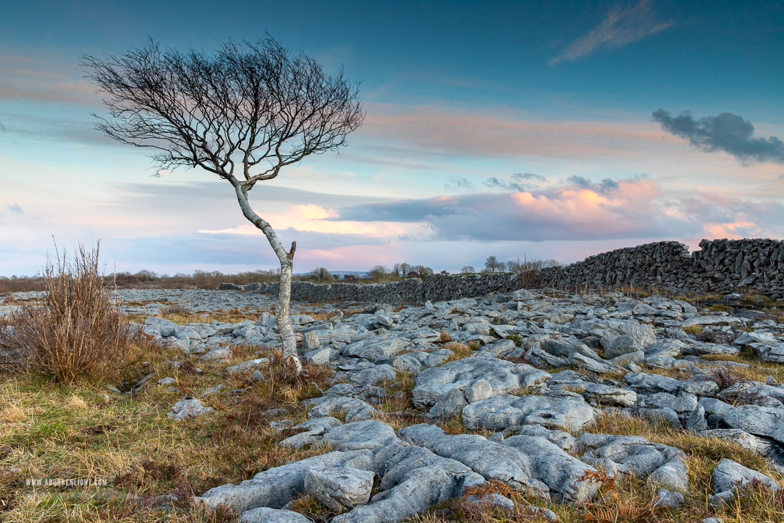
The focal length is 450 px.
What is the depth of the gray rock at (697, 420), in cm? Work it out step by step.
Edge pixels: (699, 404), (699, 432)
Real size ~ 33.0 cm
Apparent size = 432 - 404 = 28 px
Distance = focal length * real size / apparent size = 450 * 33.0 / 28 = 530.4 cm
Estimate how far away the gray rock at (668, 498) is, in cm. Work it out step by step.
Edge pixels: (655, 496), (684, 502)
Real size ~ 23.0 cm
Apparent size = sqrt((684 - 655)**2 + (502 - 496)**2) = 30 px
Distance = focal length * real size / apparent size = 450 * 23.0 / 30 = 345.0 cm
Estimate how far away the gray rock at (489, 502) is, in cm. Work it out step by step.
Edge pixels: (465, 497), (514, 504)
Real size ~ 35.9 cm
Apparent size = sqrt((514 - 465)**2 + (504 - 497)**2) = 49 px
Distance = focal length * real size / apparent size = 450 * 35.9 / 49 = 329.7 cm
